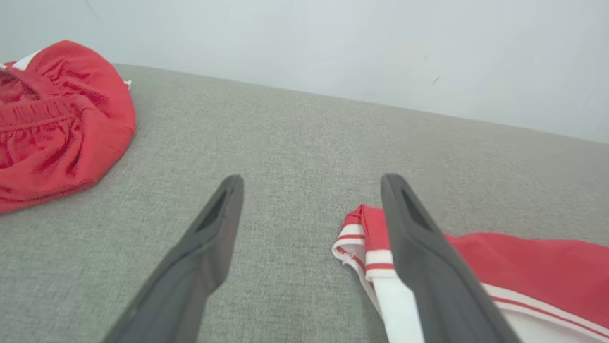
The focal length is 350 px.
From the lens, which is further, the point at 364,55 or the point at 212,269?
the point at 364,55

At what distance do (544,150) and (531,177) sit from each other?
0.095 meters

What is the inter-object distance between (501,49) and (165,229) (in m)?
0.624

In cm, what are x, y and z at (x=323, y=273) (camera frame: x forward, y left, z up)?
(21.6, -1.2, -6.4)

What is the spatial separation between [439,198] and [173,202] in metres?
0.214

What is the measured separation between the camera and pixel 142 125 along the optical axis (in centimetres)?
31.3

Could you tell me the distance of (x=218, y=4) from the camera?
1.783 ft

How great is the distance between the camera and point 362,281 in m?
0.214

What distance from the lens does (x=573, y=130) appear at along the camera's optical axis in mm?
683

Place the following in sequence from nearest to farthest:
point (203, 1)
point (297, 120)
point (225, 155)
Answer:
point (225, 155) → point (297, 120) → point (203, 1)

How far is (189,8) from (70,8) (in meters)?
0.190

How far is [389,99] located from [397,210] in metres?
0.581

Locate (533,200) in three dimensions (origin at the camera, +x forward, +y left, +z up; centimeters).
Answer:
(31.4, -21.4, -2.7)

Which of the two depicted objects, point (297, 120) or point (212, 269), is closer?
point (212, 269)

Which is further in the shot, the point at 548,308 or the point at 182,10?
the point at 182,10

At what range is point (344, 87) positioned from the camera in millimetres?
626

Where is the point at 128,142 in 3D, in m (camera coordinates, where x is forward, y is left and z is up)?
(0.283, 0.146, 0.024)

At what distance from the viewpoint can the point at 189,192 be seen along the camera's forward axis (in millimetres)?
253

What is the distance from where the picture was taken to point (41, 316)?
174 millimetres

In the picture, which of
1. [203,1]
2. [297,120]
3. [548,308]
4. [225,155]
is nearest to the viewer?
[548,308]

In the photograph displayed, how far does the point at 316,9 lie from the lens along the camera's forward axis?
0.552 metres

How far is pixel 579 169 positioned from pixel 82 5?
0.739 m

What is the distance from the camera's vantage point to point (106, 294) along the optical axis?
0.614ft
